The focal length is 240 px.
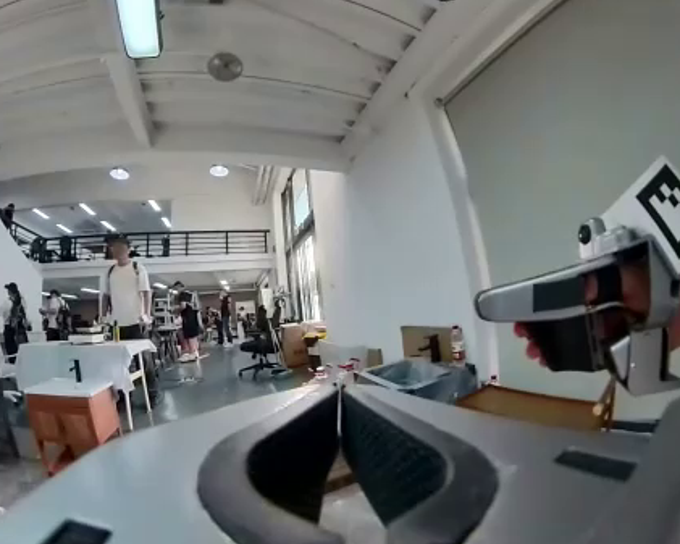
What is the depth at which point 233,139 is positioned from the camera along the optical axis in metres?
1.988

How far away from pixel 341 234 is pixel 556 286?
109.50 inches

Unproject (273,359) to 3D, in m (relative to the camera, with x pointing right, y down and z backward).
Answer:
(-1.098, 1.456, -3.866)

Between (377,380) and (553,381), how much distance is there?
972 millimetres

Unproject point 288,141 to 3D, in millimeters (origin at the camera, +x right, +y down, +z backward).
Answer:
(-516, -1305, -2220)

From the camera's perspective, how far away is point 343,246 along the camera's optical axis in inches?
112.78

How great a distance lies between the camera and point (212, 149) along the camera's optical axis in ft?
6.255

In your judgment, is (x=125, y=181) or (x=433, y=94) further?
(x=125, y=181)

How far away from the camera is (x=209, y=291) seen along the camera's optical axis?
18.837 feet

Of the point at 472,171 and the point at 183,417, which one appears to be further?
the point at 183,417

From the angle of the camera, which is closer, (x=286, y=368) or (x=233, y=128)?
(x=233, y=128)

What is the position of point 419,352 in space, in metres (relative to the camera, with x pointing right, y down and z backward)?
(0.587, 0.603, -1.723)

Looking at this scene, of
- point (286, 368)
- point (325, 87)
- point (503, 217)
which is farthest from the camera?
point (286, 368)

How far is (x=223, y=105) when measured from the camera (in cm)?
168.7

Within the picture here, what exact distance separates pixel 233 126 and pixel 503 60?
222.5cm

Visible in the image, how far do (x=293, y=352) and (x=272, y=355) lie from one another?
0.476m

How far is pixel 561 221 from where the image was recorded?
978 millimetres

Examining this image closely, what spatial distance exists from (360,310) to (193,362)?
13.745ft

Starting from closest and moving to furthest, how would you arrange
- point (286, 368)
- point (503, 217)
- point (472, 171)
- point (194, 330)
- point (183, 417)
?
point (503, 217)
point (472, 171)
point (183, 417)
point (286, 368)
point (194, 330)

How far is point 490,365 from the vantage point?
1.277 m

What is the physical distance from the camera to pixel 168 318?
15.608 ft

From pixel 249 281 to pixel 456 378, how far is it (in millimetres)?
5585

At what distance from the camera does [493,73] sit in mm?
1152
